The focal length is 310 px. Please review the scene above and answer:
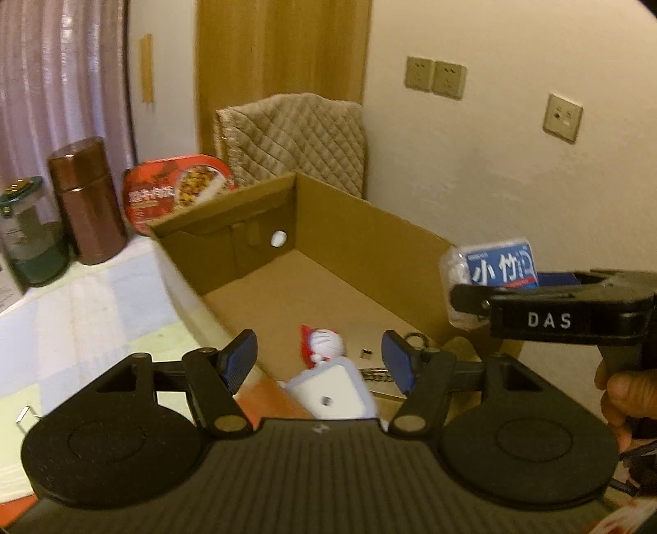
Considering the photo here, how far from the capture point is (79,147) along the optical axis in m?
0.336

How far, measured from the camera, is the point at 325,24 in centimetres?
58.9

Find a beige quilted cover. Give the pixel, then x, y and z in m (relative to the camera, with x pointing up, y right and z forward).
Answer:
[296,140], at (0.276, -0.058, 0.657)

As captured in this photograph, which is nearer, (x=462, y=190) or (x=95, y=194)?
(x=95, y=194)

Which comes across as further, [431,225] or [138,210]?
[431,225]

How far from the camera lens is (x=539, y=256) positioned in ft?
2.010

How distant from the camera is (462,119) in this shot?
2.087ft

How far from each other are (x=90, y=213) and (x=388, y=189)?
30.32 inches

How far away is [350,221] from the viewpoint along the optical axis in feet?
1.219

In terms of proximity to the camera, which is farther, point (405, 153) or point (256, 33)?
point (405, 153)

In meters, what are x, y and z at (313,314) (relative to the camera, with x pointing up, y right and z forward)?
(-0.065, -0.011, 0.377)

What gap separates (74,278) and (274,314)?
1.137 feet

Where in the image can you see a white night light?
[333, 394]

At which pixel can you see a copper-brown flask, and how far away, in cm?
(86, 201), 36.3 cm

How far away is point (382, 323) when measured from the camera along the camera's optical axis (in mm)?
371

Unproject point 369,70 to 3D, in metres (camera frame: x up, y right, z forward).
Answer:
(0.550, 0.136, 0.755)

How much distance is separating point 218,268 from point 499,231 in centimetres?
65.6

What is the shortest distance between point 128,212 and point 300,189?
0.311 m

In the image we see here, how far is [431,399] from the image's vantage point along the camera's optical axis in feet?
0.228

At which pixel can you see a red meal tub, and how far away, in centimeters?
(177, 193), 47.0 centimeters

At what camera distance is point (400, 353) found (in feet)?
0.381

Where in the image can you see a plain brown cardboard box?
[370,247]
